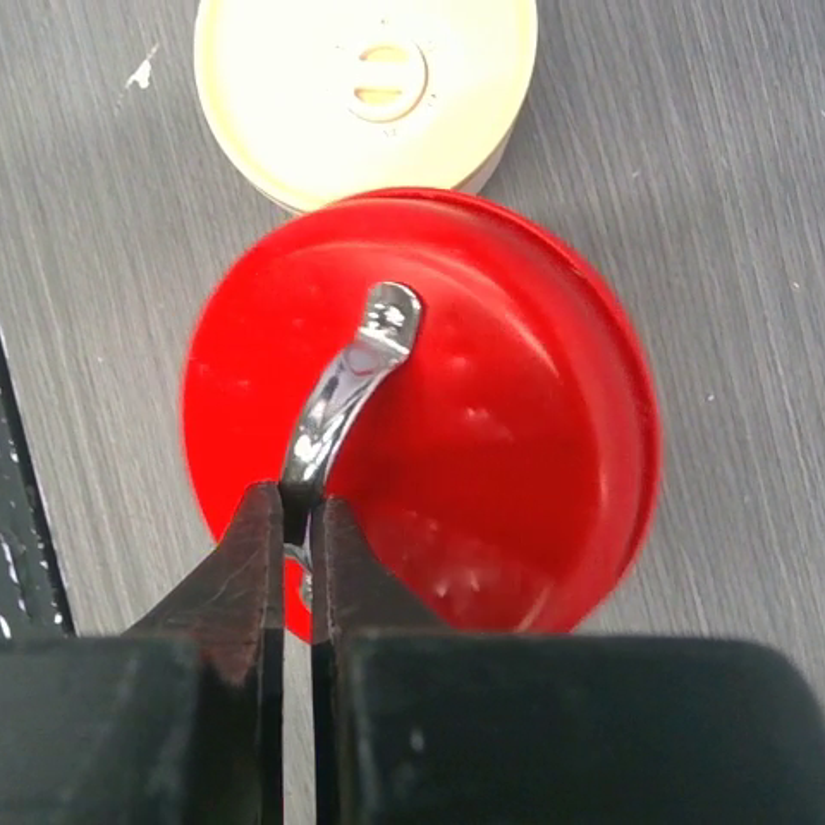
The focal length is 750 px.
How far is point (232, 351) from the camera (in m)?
0.15
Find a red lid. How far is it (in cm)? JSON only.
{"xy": [495, 473], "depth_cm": 13.1}
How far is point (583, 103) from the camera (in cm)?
30.3
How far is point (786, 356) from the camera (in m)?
0.30
